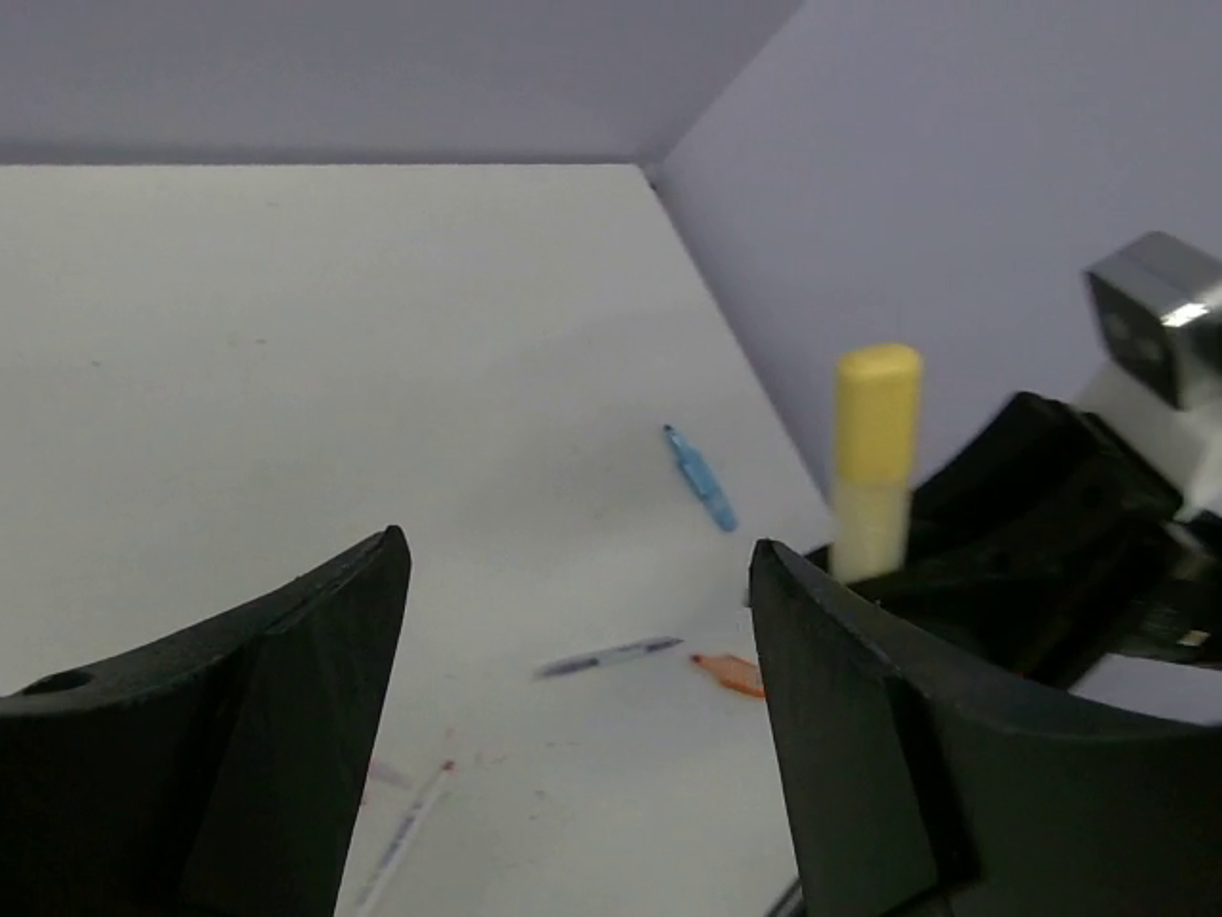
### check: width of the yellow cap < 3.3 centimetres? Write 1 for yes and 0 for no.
1

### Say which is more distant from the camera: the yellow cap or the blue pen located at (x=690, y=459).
the blue pen

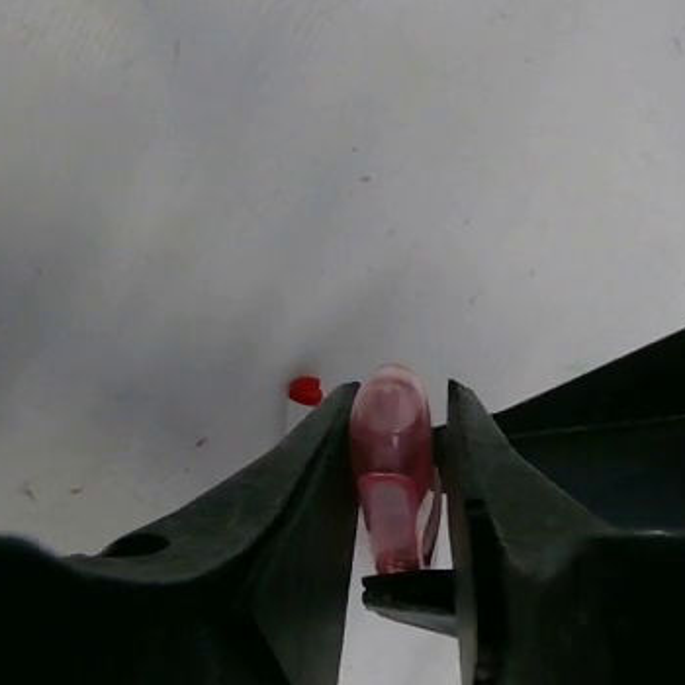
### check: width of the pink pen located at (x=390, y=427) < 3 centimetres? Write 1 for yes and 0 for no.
1

